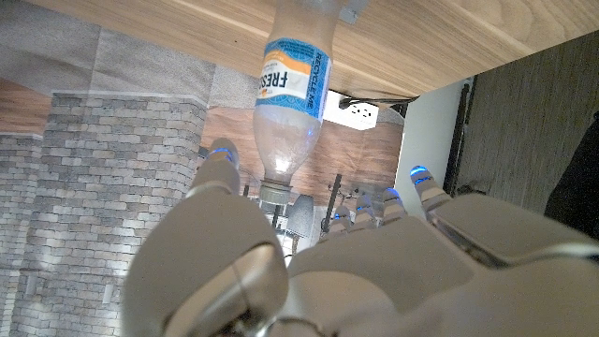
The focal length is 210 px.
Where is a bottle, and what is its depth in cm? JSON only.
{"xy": [298, 51], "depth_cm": 17.2}
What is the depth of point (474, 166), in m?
1.331
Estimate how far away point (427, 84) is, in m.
0.370
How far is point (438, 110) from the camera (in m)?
1.519
